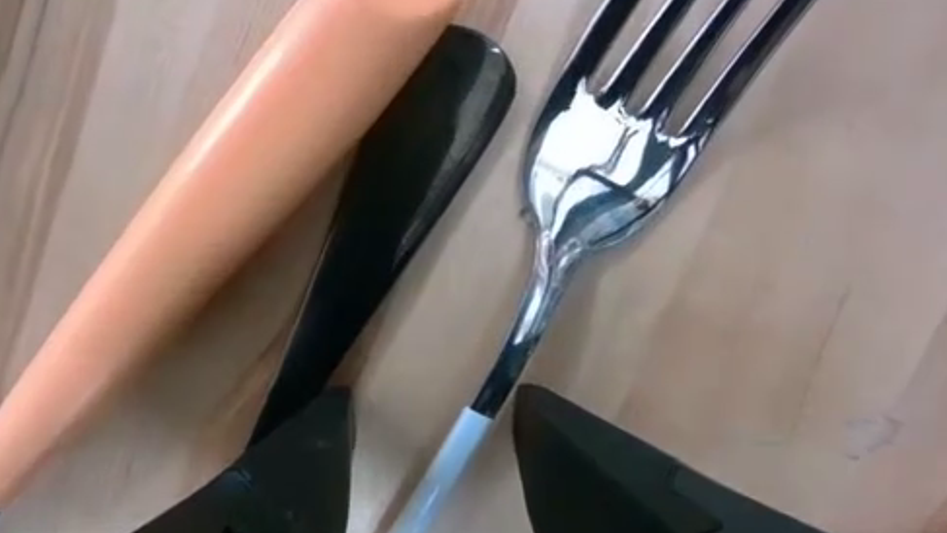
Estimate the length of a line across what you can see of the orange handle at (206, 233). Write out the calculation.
Real size ~ 1.4 cm
Edges: (154, 192), (241, 260)
Apparent size = sqrt((241 - 154)**2 + (260 - 192)**2) = 110 px
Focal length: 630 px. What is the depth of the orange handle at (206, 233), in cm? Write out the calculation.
Distance from the camera = focal length * real size / apparent size = 630 * 1.4 / 110 = 8.0 cm
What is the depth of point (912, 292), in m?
0.093
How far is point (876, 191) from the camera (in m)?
0.092
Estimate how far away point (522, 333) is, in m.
0.092
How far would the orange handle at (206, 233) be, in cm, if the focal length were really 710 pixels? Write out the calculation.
Distance from the camera = focal length * real size / apparent size = 710 * 1.4 / 110 = 9.0 cm
